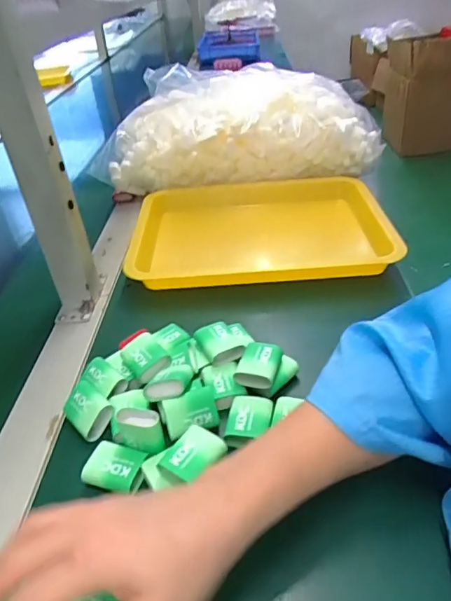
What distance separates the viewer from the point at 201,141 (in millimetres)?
721

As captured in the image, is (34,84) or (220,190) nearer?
(34,84)

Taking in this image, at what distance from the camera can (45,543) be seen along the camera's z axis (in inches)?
9.73

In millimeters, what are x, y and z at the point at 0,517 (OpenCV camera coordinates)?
(-163, 157, 344)

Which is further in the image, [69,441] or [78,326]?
[78,326]

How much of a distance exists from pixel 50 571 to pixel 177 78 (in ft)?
3.189

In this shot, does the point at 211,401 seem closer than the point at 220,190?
Yes

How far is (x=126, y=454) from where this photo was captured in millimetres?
367

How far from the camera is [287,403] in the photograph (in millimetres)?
395

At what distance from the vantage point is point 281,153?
0.738 metres

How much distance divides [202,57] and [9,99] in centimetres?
149.6

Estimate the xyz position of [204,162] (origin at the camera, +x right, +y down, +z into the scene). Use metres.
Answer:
(-0.034, -0.217, 0.748)

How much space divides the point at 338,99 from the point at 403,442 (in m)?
0.593

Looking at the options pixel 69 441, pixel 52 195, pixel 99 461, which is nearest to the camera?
pixel 99 461

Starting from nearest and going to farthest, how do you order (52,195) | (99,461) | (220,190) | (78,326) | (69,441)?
(99,461) < (69,441) < (52,195) < (78,326) < (220,190)

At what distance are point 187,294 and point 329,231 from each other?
0.969 feet

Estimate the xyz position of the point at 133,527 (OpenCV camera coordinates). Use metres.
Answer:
(-0.048, 0.118, 0.246)

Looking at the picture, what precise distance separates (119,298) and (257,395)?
0.757 feet

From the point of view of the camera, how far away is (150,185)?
2.559 feet

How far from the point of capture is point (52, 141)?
461mm

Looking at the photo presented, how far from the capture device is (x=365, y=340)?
34.9 cm

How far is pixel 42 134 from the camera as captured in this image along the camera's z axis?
0.452 meters

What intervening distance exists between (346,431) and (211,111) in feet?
1.904
